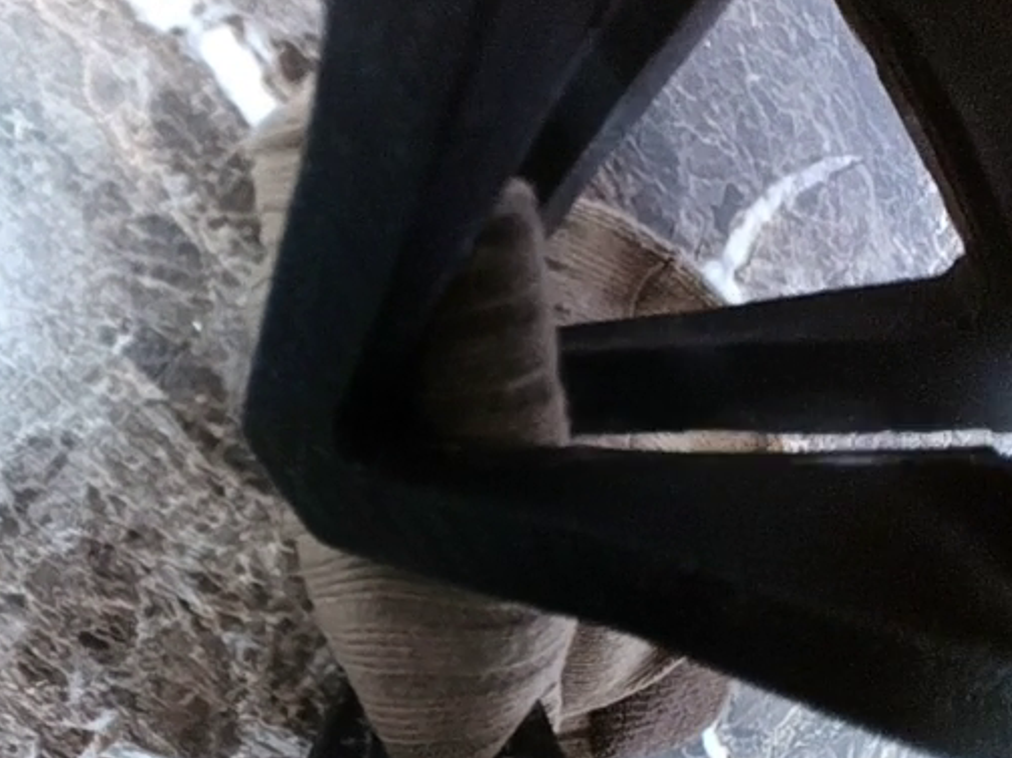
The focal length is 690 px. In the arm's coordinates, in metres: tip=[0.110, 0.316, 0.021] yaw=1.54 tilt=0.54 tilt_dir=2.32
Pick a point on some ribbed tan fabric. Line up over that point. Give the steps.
Ribbed tan fabric: pixel (447, 668)
Going straight down, the gripper lands at: (388, 636)
Offset right in the image ≈ -0.004 m
Offset up in the image ≈ 0.013 m, ignoring height (the point only appears below the landing spot because of the viewpoint)
Image right, in the arm's axes = (cos(yaw), sin(yaw)) = (cos(1.54), sin(1.54)) = (0.031, 1.000)
Image up, in the arm's axes = (-sin(yaw), cos(yaw)) = (-1.000, 0.031)
Move = offset right * image right + offset up * image up = -0.004 * (0.031, 1.000) + 0.013 * (-1.000, 0.031) = (-0.013, -0.004) m
Goal = tip + move = (0.110, 0.316) + (-0.013, -0.004) = (0.097, 0.312) m
Length of the move = sqrt((-0.013)^2 + (-0.004)^2) = 0.014 m
Lined up before moving (within 0.02 m)? 0.014 < 0.02, so yes
